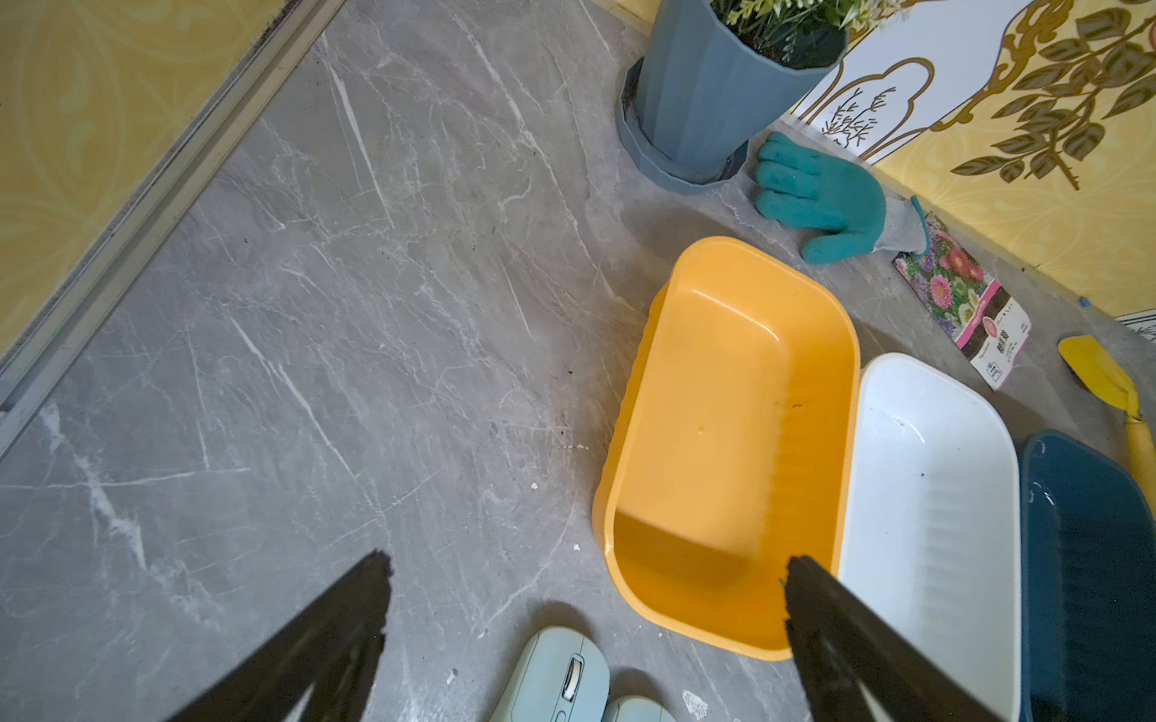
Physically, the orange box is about 247 millimeters in length.
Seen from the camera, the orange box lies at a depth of 319 millimeters.
